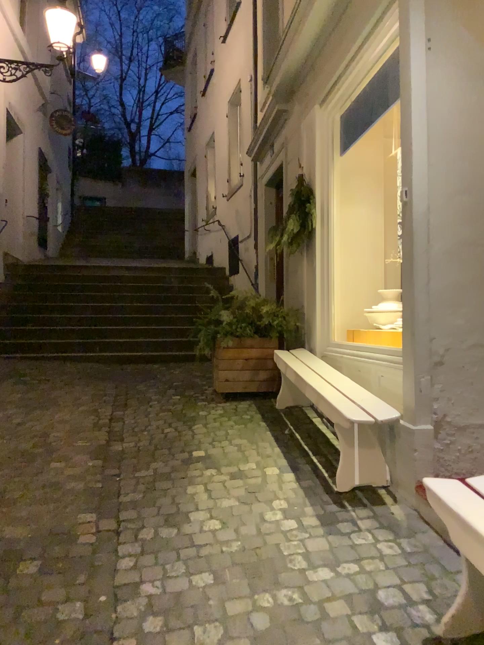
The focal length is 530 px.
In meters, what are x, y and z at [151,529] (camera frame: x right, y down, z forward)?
(-0.41, 0.98, 2.43)

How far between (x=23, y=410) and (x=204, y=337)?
5.26 ft

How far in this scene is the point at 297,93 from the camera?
454 centimetres

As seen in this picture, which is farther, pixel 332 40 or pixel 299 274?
pixel 299 274

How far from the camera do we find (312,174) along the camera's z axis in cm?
433

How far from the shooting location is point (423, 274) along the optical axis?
2.63 meters

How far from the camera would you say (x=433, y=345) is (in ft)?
8.62

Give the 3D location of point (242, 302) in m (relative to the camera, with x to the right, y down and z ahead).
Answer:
(0.01, -0.12, 4.69)

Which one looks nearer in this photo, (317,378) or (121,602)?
(121,602)

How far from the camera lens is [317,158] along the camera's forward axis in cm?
427

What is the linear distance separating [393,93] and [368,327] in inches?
69.2

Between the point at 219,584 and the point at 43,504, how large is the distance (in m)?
1.15

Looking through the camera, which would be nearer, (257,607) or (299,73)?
(257,607)

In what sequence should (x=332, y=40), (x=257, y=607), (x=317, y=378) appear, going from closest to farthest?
(x=257, y=607), (x=317, y=378), (x=332, y=40)

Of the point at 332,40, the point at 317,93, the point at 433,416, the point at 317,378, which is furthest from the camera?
the point at 317,93

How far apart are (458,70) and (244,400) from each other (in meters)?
2.88

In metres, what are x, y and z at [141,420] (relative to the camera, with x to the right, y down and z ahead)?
(-0.76, 0.81, 4.05)

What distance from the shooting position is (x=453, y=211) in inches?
103

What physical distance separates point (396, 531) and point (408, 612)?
530 mm

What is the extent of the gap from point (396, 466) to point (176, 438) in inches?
61.8

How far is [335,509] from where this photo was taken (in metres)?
2.54

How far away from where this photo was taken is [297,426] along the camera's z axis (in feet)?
12.4

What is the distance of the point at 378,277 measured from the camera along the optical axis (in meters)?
4.34
